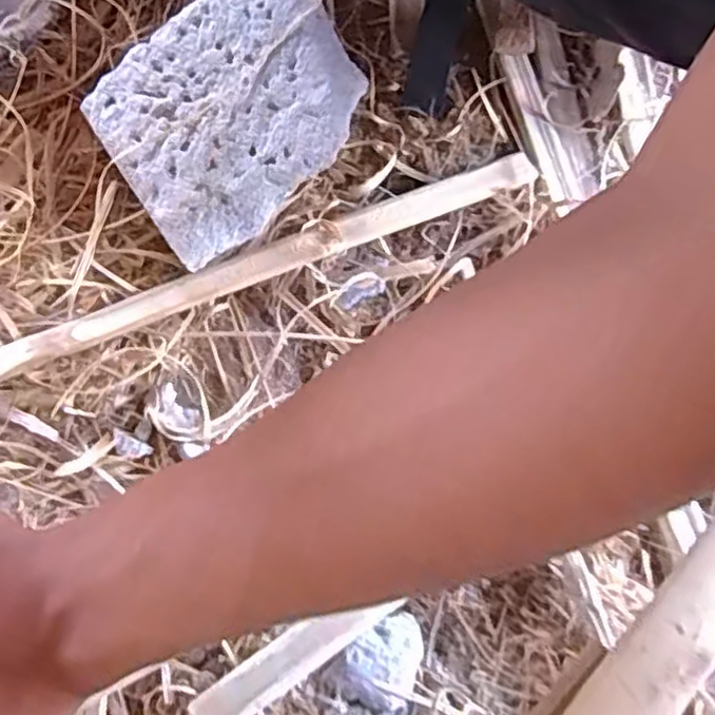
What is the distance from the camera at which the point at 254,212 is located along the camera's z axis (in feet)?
1.281

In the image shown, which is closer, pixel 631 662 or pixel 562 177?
pixel 631 662

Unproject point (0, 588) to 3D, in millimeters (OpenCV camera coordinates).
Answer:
(-132, 83, 268)

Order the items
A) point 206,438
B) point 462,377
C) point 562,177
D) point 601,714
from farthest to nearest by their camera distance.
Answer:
point 562,177 > point 206,438 > point 601,714 > point 462,377

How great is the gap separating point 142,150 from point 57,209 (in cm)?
8.5

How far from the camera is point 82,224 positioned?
1.388 feet

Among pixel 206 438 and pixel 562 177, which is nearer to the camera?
pixel 206 438

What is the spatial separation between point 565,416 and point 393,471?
0.046 meters

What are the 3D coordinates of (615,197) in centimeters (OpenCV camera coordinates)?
(6.1, -4.1, 19.2)

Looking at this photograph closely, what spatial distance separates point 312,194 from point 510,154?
12.0cm

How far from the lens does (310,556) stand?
222mm

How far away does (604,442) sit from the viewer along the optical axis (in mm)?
181

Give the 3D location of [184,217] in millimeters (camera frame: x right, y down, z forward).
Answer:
(-93, -75, 374)

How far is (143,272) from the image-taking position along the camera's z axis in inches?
16.85

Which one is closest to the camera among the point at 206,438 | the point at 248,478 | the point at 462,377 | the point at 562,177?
the point at 462,377

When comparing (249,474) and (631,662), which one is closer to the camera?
(249,474)

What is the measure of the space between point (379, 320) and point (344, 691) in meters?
0.183

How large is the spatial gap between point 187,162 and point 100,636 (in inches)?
8.83

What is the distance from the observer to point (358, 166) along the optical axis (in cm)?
45.7

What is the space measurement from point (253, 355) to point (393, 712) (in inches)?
7.11

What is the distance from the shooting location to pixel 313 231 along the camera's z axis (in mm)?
416

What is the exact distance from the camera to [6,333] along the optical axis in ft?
1.250

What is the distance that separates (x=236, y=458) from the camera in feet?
0.813
